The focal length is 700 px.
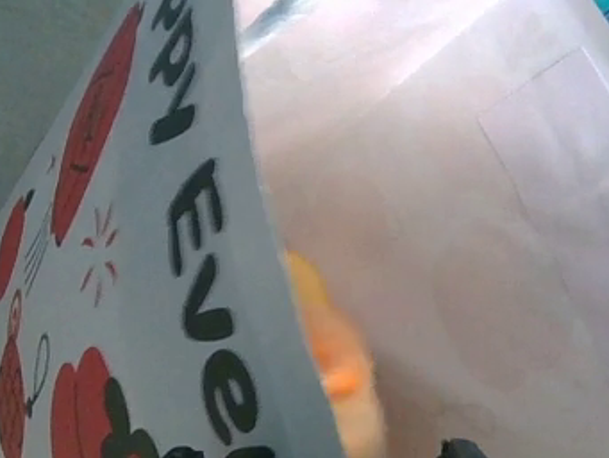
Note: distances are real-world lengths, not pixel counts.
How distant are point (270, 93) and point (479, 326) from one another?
0.106m

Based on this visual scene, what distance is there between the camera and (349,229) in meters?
0.277

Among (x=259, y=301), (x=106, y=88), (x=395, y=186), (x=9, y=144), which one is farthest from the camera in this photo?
(x=9, y=144)

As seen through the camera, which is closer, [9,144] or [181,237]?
[181,237]

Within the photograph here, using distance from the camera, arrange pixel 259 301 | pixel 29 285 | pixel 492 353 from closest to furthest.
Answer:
pixel 259 301 < pixel 29 285 < pixel 492 353

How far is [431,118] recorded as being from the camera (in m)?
0.242

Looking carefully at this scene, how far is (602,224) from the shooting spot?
8.15 inches

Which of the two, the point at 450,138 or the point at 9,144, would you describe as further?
the point at 9,144

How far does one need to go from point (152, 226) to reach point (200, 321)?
0.024 meters

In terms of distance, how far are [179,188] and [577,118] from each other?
139mm

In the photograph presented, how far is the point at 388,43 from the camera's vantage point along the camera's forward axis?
0.217 metres

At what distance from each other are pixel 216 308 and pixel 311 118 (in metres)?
0.151

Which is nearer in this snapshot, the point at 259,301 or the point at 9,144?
the point at 259,301

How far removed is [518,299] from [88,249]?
0.141 meters

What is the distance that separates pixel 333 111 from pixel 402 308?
78mm

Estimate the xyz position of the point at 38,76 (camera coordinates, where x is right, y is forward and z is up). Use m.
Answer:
(-0.153, 0.402, 0.087)

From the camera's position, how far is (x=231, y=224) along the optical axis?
0.352 feet

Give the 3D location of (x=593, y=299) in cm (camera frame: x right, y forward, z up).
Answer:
(8.8, 20.9, -2.1)

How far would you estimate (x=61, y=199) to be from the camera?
0.575ft

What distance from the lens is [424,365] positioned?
258mm

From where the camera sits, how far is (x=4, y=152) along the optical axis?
1.204 ft

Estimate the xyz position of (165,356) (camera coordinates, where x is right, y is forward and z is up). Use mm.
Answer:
(-24, 122, -22)

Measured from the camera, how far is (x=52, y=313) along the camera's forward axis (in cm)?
17.3
